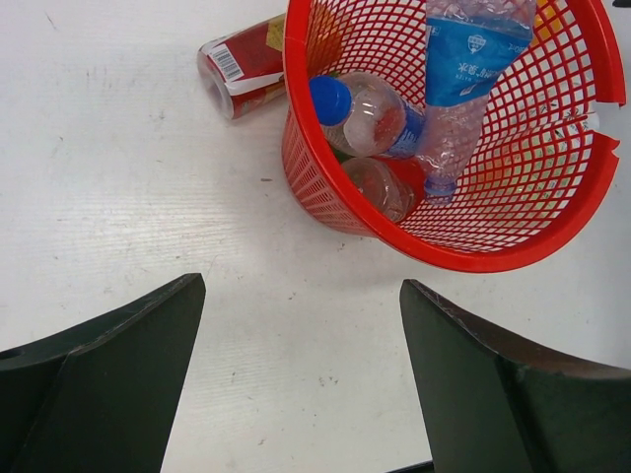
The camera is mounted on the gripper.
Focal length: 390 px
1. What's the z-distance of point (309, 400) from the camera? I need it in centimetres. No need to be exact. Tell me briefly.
Point (309, 400) is at a depth of 42 centimetres.
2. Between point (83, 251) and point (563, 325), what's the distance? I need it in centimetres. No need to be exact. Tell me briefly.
The distance from point (83, 251) to point (563, 325) is 60 centimetres.
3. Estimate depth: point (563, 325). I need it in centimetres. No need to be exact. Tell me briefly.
Point (563, 325) is at a depth of 53 centimetres.
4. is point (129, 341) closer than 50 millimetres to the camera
Nope
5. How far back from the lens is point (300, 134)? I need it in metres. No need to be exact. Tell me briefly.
Along the camera's viewing axis, point (300, 134) is 0.22 metres out.
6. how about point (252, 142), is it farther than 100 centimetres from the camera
Nope
